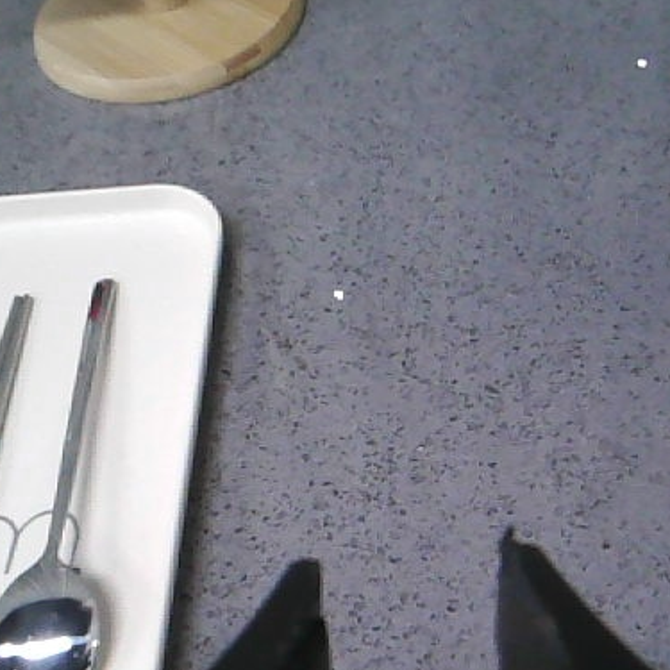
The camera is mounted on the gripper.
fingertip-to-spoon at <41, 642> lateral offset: Left by 115 millimeters
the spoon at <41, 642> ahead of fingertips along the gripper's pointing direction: 133 millimeters
